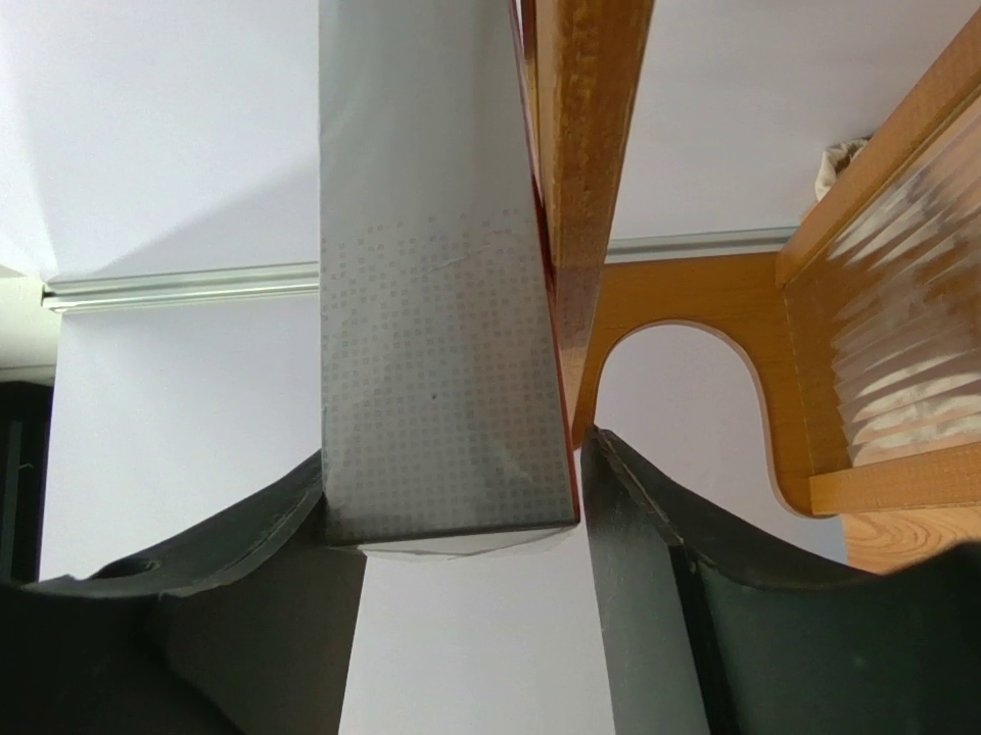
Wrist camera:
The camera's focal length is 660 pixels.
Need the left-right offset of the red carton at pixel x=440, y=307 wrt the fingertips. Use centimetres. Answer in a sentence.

Relative to the jaws, the side-to-side position of the red carton at pixel x=440, y=307 is 0.6 cm left.

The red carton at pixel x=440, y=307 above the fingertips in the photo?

Yes.

